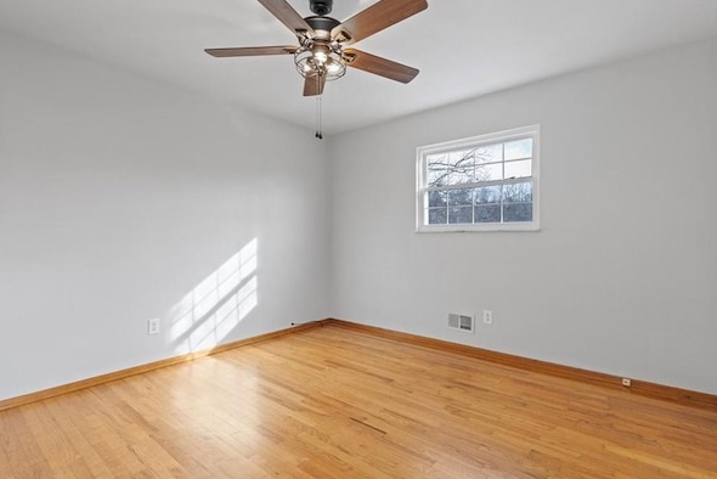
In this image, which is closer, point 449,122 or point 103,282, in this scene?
point 103,282

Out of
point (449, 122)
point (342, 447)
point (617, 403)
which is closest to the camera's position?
point (342, 447)

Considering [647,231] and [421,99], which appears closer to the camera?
[647,231]

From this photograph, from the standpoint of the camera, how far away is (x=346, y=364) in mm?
3251

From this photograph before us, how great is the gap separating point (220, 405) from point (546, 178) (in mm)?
3088

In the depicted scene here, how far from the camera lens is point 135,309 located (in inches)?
118

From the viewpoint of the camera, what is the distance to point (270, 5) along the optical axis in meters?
1.64

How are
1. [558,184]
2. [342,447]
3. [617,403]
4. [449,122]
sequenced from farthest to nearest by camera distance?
[449,122]
[558,184]
[617,403]
[342,447]

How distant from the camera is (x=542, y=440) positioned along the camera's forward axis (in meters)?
2.02

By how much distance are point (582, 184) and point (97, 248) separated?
152 inches

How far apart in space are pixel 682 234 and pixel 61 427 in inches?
165

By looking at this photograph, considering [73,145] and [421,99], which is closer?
[73,145]

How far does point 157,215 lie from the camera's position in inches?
124

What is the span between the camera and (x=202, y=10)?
2156 millimetres

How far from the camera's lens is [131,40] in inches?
98.3

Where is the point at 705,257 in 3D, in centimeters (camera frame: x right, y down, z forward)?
(235, 12, 246)

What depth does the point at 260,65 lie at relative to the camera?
283cm

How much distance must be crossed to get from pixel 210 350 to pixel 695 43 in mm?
4560

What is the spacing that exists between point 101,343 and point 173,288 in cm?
66

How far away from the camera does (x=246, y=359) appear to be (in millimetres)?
3366

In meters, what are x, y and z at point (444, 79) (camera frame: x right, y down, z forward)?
(0.73, -1.36, 3.07)

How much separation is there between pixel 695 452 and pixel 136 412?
127 inches

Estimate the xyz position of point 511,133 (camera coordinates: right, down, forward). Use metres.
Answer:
(1.38, -0.97, 3.29)
